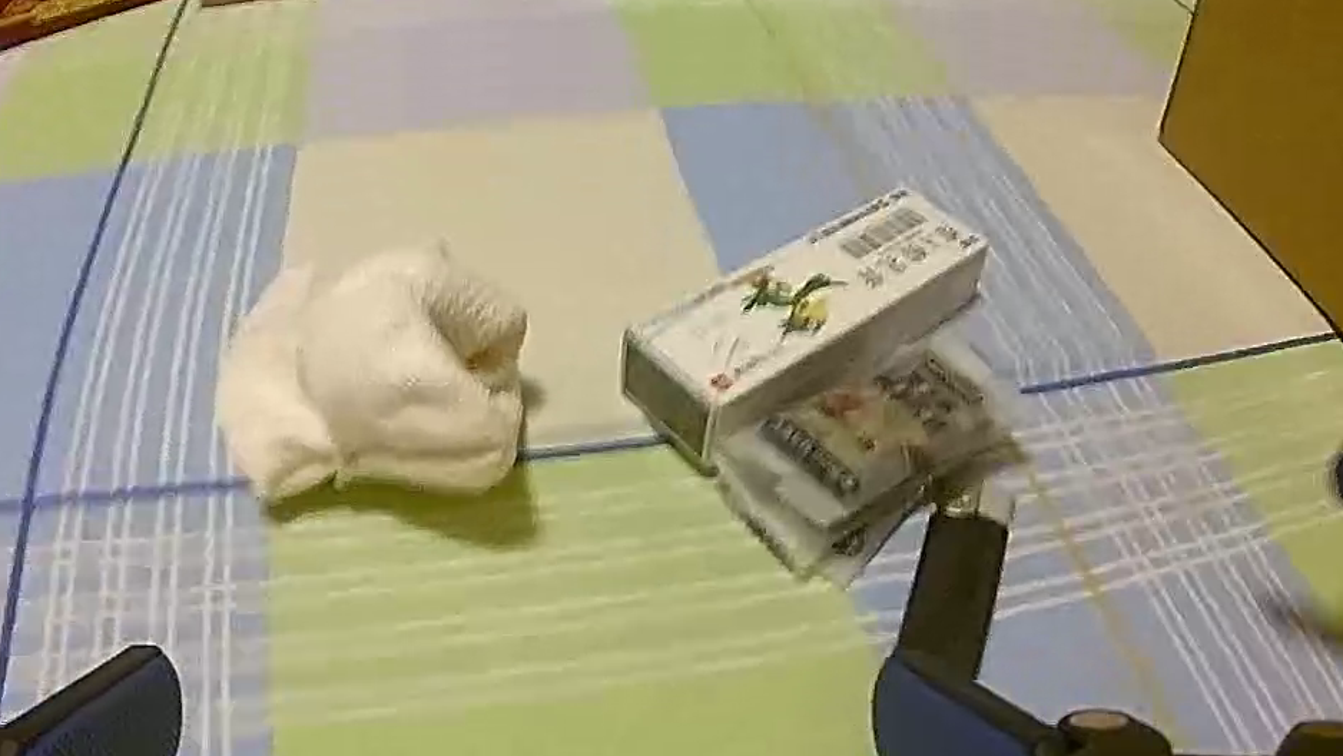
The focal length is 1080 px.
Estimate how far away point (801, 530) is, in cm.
27.2
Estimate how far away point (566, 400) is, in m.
0.312
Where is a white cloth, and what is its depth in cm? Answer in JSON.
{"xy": [378, 371], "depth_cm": 25.0}
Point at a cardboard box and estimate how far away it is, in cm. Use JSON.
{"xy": [1325, 125], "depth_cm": 31.5}
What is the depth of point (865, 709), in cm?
23.9
